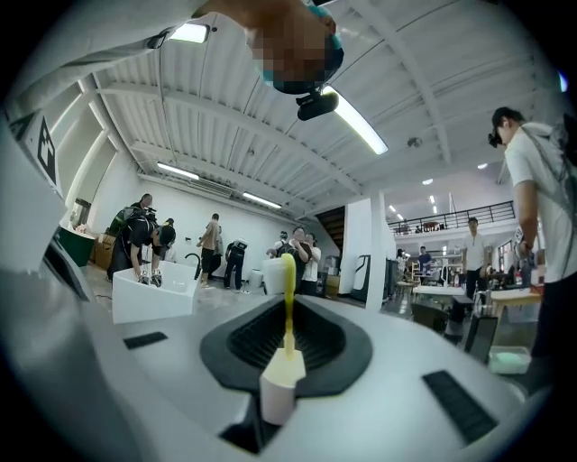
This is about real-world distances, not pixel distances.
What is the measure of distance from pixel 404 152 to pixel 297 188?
2.548 m

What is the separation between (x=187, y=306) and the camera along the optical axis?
857mm

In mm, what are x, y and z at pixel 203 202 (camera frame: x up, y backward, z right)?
(756, -3434, -2448)

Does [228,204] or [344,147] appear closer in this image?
[344,147]

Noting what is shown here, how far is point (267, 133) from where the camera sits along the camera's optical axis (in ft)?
5.724

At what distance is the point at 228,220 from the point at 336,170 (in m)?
3.117

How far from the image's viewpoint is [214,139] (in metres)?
1.989

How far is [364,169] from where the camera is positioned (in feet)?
8.152

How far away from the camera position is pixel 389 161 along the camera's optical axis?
80.44 inches

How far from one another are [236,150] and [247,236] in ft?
7.904

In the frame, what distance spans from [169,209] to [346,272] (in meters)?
4.760

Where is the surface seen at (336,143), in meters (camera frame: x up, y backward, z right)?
(1.433, -1.973, 0.777)

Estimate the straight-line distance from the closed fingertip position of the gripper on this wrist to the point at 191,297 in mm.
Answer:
1219

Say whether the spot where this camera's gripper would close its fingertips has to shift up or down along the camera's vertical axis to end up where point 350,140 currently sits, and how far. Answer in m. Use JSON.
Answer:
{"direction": "up", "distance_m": 1.488}

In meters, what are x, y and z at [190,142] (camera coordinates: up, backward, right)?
(1.657, -1.981, -1.884)

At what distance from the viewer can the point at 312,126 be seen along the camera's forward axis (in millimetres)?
1721

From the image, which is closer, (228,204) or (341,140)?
(341,140)

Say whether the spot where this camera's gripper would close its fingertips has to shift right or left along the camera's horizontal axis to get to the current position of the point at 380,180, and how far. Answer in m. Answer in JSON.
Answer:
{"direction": "right", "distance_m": 1.904}

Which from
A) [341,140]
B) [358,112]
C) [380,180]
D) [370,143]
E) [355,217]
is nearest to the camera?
[358,112]

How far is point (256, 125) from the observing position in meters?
1.647

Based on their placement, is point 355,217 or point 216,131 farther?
point 355,217

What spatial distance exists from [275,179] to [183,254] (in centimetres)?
311.0

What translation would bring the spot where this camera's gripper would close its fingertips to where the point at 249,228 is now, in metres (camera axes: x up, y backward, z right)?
(0.070, -3.895, -1.218)

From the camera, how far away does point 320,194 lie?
3.631 meters

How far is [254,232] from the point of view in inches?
159.82

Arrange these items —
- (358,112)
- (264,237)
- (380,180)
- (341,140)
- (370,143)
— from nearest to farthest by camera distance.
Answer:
1. (358,112)
2. (370,143)
3. (341,140)
4. (380,180)
5. (264,237)

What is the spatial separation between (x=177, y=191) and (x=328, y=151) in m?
3.953
